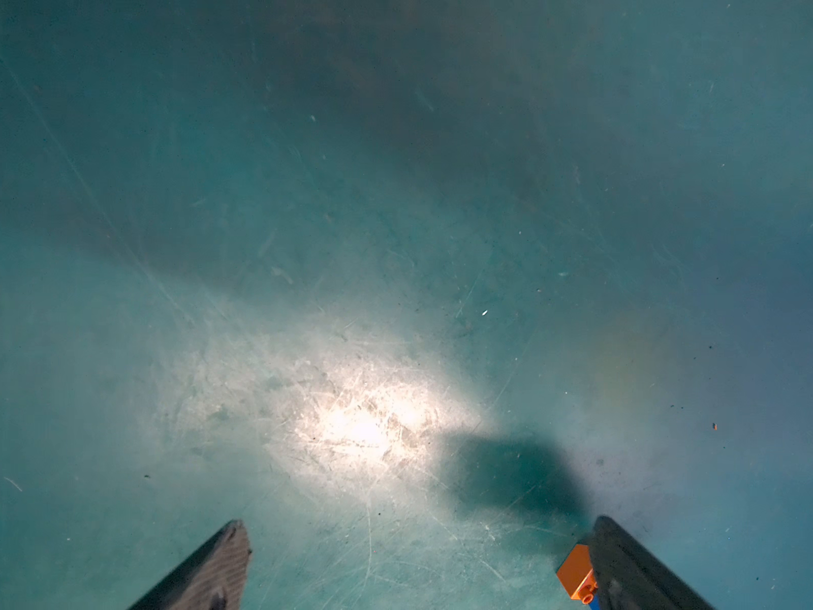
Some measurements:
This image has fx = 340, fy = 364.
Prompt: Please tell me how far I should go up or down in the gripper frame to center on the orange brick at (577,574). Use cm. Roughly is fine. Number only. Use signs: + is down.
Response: 20

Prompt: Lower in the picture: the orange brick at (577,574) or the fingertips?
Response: the orange brick at (577,574)

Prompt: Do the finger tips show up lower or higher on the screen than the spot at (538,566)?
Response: higher

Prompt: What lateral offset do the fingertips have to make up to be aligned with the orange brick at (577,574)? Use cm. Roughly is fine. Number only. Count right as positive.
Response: 13

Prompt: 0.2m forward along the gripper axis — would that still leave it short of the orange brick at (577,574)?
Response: nope

